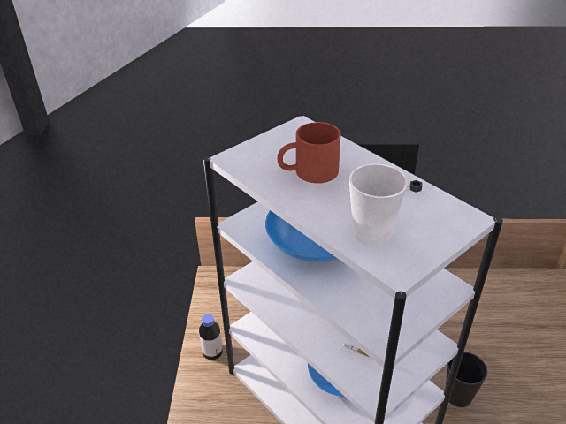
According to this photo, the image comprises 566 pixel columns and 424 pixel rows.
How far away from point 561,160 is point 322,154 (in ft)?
10.45

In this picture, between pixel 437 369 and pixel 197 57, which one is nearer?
pixel 437 369

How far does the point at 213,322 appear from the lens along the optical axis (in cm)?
141.3

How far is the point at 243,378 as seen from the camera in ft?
4.63

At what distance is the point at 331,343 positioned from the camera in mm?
1101

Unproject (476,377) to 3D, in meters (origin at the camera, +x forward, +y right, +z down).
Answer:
(1.353, 0.459, 0.394)

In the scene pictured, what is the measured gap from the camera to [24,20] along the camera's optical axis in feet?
12.36

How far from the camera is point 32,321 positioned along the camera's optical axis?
264.5cm

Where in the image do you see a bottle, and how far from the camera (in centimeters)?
(210, 337), 141.8 centimeters

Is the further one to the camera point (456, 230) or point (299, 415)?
point (299, 415)

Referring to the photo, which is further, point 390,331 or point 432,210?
point 432,210

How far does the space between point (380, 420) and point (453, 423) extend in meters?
0.46

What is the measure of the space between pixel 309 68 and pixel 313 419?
3.78 meters

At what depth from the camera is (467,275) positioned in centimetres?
169.8

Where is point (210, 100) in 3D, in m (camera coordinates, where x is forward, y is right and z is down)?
(4.304, -0.544, -0.844)

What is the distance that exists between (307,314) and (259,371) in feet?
1.14

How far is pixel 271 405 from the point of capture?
1.35 metres

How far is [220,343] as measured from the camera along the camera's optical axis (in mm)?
1460
